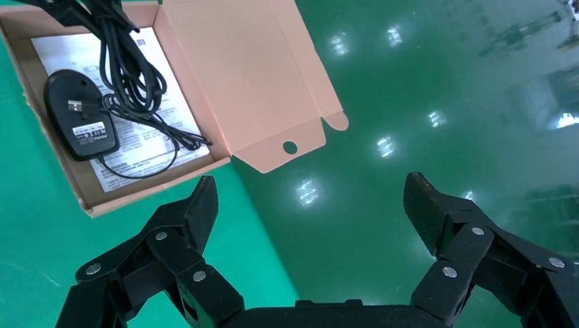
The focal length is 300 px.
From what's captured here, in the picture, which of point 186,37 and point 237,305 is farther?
point 186,37

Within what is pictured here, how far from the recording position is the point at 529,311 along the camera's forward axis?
88 millimetres

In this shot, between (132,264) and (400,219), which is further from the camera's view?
(400,219)

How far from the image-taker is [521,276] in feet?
0.29

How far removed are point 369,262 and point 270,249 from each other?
0.23m

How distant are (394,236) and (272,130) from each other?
0.40m

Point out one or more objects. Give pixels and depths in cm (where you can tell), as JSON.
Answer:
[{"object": "box", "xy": [246, 75], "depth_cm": 44.0}, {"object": "cable", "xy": [126, 62]}, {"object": "mouse", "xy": [80, 116], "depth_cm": 35.8}]

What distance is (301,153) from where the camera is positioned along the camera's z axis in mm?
470

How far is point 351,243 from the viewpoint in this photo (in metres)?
0.59

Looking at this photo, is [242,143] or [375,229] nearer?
[242,143]

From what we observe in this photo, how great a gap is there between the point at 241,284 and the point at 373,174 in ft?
1.25

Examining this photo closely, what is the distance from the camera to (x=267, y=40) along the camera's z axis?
18.56 inches

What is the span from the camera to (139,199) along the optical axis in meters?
0.37

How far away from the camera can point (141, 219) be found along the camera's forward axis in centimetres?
38.8

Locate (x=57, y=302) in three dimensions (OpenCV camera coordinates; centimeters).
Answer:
(-25.9, 14.9, 32.5)

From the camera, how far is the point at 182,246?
3.70 inches

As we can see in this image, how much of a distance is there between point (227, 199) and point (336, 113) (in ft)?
0.78

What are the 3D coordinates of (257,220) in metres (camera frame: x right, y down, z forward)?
(-0.055, 0.085, 0.479)
